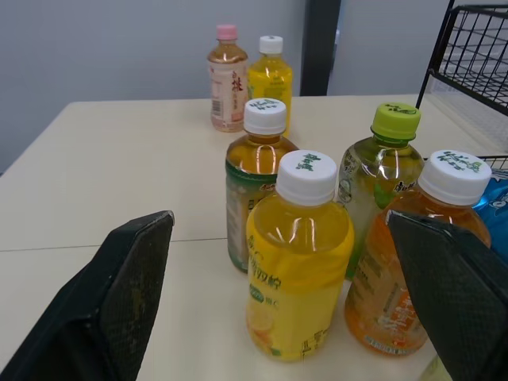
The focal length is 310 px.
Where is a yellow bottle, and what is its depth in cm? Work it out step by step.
Location: (299, 255)
Edges: (249, 255), (349, 256)
Span in the image = √((349 - 249)² + (256 - 255)²) = 100 px
Physical span ≈ 5.5 cm
Distance from the camera = focal length · physical span / span in the image = 310 · 5.5 / 100 = 17.1 cm
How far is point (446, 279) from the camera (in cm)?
7.2
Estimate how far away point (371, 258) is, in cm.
20.1
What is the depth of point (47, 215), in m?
0.35
